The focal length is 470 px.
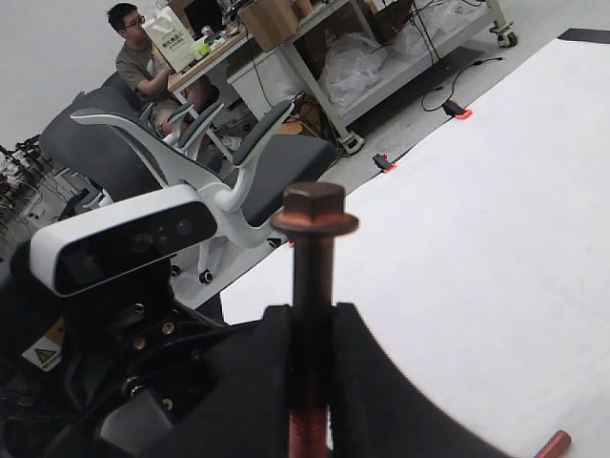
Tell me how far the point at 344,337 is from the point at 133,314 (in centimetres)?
14.8

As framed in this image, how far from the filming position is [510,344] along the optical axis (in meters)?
0.36

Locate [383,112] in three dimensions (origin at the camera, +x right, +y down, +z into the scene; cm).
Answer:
(37.4, -48.7, 239.9)

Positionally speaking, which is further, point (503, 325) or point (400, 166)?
point (400, 166)

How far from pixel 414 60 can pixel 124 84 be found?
2.11 m

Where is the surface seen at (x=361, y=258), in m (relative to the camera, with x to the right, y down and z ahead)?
(0.060, 0.059, 0.545)

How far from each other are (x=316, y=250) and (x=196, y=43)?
111.59 inches

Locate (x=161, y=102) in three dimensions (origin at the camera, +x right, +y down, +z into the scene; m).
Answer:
(-1.000, -0.701, 3.148)

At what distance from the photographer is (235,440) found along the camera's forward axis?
0.211 feet

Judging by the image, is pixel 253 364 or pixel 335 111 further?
pixel 335 111

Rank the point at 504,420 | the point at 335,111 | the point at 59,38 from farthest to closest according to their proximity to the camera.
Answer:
the point at 59,38 > the point at 335,111 > the point at 504,420

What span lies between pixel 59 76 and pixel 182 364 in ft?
12.56

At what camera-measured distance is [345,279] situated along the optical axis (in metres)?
0.53

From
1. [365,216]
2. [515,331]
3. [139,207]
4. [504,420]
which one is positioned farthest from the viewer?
[365,216]

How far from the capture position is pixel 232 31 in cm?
266.5

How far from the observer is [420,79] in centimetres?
241.5

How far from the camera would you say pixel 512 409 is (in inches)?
12.92

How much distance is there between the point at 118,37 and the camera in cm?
341.7

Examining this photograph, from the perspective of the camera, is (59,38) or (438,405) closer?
(438,405)

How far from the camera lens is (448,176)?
22.20 inches

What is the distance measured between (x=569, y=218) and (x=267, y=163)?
1391mm

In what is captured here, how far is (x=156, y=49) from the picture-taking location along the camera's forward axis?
275.6 centimetres

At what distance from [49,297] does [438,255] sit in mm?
361
